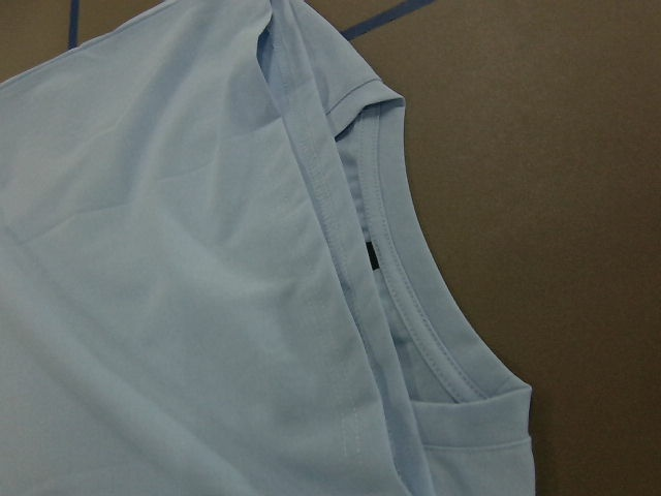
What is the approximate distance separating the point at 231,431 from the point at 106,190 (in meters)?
0.189

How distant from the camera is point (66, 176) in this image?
0.344 meters

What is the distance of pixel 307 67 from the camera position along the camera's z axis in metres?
0.291

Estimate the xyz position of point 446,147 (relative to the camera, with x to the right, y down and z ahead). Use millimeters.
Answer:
(59, -51, 244)

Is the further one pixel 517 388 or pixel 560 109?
pixel 560 109

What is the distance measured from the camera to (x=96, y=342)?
28.0 cm

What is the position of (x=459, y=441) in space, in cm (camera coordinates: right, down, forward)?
(5.1, 7.9, 19.3)

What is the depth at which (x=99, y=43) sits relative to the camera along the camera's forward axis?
1.278ft

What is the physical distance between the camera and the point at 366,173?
255 mm

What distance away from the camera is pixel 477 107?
245mm

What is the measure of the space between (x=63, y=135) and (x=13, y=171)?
0.050 metres

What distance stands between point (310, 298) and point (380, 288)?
36mm

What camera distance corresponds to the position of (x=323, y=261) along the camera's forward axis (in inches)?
9.60

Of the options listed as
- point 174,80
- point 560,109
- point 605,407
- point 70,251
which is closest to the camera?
point 605,407

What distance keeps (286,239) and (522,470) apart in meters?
0.152

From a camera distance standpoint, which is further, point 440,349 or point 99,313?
point 99,313

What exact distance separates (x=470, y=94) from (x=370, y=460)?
0.185 m

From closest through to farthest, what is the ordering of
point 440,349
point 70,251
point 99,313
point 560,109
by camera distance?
point 440,349 → point 560,109 → point 99,313 → point 70,251

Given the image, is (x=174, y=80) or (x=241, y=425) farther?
(x=174, y=80)

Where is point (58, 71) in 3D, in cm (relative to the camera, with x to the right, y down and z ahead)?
(-22.8, -14.6, 39.7)

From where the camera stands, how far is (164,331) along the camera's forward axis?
265 mm

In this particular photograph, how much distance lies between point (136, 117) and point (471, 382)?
283mm

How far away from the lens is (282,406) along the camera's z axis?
0.739ft
